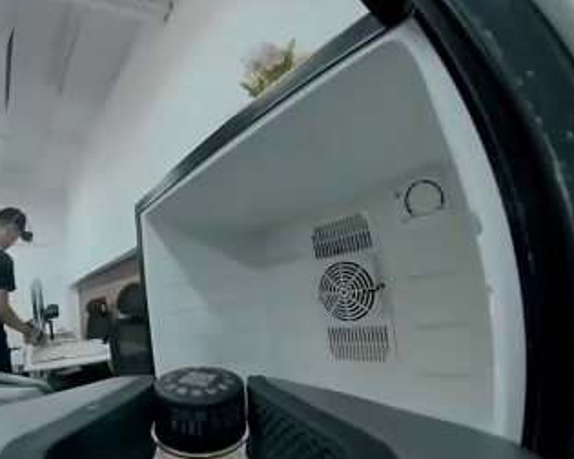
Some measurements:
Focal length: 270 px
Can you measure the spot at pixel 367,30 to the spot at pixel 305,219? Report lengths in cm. 30.8
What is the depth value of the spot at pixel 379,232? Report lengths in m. 0.375
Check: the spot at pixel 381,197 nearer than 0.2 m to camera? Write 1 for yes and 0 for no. 0
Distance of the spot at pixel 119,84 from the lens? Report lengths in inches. 79.5
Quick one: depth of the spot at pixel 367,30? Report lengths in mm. 160
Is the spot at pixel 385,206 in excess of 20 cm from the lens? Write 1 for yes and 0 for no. 1
